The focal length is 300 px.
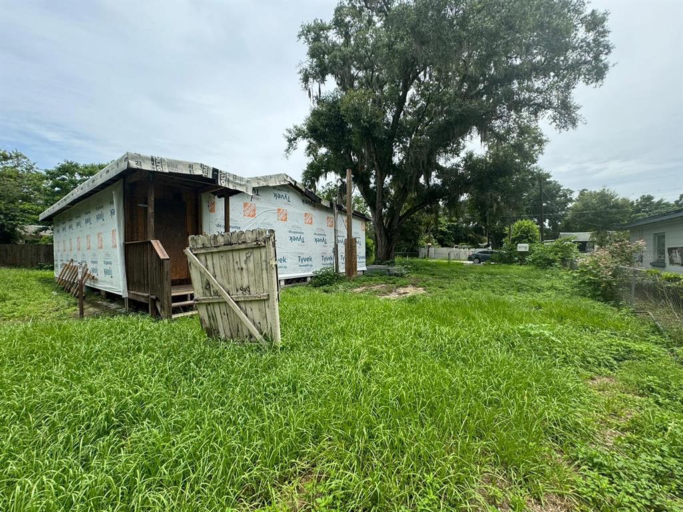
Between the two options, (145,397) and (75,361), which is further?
(75,361)

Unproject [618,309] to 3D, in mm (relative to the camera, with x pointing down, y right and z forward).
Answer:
(1088, 5614, 5977)

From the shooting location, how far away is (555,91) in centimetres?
1226

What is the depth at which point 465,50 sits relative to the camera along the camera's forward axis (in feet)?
35.5

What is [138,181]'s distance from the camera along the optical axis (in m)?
5.79

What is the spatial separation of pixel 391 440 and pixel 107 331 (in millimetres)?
3638

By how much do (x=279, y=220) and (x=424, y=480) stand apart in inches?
321

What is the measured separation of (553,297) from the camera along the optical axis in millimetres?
7094

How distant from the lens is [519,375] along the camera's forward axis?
263cm

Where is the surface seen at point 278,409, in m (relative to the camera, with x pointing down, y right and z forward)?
(1.04, -0.43, 2.00)

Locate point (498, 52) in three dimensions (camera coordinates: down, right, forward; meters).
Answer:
(-7.30, 5.63, 10.57)

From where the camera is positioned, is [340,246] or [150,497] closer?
[150,497]

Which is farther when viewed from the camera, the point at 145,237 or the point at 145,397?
the point at 145,237

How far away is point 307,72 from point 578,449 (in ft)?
54.6

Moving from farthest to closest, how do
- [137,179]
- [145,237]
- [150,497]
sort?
1. [145,237]
2. [137,179]
3. [150,497]

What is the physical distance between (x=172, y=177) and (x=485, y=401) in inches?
236

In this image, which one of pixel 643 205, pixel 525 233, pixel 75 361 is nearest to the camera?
pixel 75 361

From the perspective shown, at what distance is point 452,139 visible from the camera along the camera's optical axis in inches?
524

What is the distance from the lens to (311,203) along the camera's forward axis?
34.0 feet

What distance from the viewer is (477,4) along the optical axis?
1042cm

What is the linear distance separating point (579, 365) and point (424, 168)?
40.2 feet

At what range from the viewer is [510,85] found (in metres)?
11.8

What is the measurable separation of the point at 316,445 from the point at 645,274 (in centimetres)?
702
